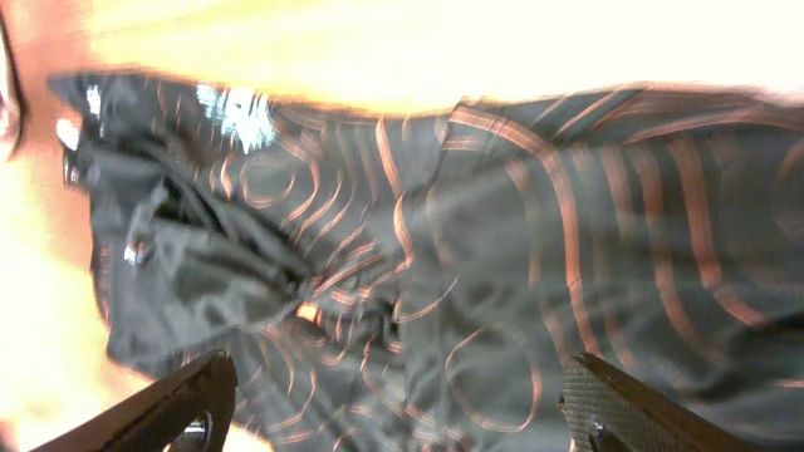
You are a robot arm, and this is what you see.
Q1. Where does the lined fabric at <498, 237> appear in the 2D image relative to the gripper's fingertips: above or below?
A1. The lined fabric at <498, 237> appears above the gripper's fingertips in the 2D image.

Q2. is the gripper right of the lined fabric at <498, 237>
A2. no

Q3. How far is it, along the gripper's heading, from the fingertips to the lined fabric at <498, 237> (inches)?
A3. The forward offset of the lined fabric at <498, 237> from the gripper's fingertips along the tool axis is 2.8in.

